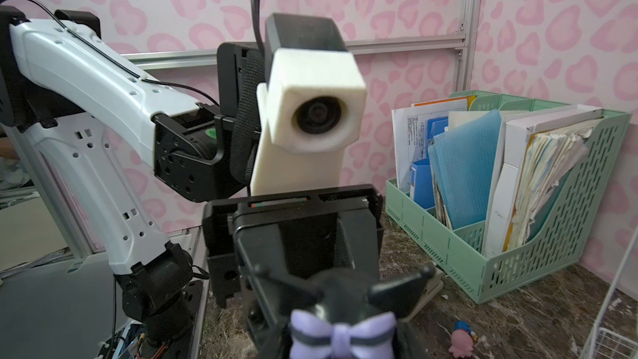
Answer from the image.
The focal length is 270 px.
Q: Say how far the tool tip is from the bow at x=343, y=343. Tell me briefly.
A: 0.011 meters from the fingertips.
